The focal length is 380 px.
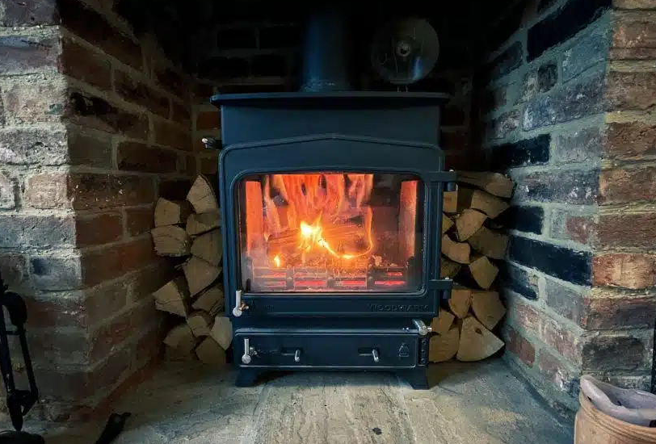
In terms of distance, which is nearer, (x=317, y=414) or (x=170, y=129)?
(x=317, y=414)

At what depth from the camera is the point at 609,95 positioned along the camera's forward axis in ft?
2.62

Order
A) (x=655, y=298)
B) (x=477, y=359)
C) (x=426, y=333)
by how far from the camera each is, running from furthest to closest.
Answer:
(x=477, y=359) → (x=426, y=333) → (x=655, y=298)

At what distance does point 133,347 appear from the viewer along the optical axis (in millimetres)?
1115

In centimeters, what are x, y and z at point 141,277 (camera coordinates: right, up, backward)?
(-56, -17, -115)

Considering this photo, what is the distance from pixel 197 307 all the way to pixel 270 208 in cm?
45

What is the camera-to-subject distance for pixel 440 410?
0.99 m

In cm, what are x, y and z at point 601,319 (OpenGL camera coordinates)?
(61, -22, -85)

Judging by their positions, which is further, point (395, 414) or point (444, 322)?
point (444, 322)

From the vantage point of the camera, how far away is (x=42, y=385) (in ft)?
3.07

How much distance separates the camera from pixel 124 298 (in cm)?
107

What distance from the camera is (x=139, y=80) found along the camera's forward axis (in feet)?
3.78

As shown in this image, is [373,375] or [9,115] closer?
[9,115]

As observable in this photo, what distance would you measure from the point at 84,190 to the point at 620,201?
1.21m

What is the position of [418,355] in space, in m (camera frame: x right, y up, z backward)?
(0.25, -0.37, -1.07)

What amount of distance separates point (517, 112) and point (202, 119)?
1.10 metres

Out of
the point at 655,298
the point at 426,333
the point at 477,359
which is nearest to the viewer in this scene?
the point at 655,298

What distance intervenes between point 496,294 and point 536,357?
0.74 ft

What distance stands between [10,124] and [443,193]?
105cm

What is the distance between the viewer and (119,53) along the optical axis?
1.07 metres

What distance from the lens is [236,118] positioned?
3.30 ft

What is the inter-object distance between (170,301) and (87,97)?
2.04ft

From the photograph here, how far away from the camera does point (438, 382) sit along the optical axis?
112cm
